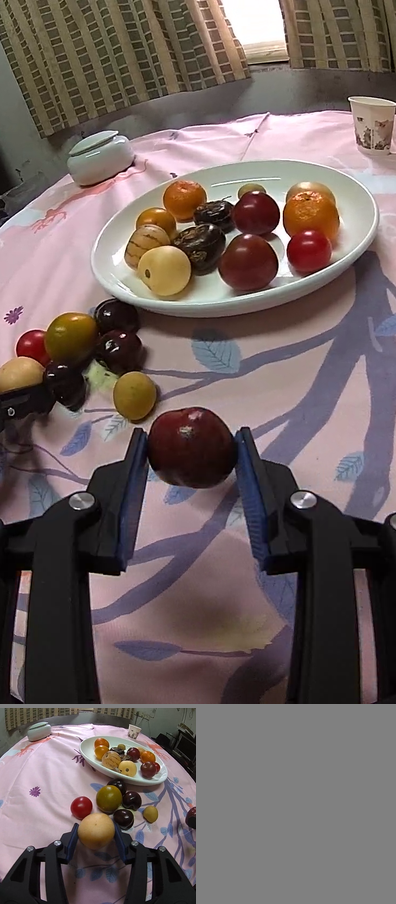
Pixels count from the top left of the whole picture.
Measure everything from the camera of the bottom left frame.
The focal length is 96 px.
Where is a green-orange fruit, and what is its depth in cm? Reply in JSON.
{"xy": [109, 798], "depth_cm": 12.7}
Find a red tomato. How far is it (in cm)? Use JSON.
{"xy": [81, 807], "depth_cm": 12.3}
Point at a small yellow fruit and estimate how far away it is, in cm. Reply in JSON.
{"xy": [150, 814], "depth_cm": 13.2}
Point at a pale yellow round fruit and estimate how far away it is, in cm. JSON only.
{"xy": [96, 830], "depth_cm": 9.5}
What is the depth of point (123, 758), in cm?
20.2
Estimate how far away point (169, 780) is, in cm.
22.6
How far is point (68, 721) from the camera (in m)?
0.77
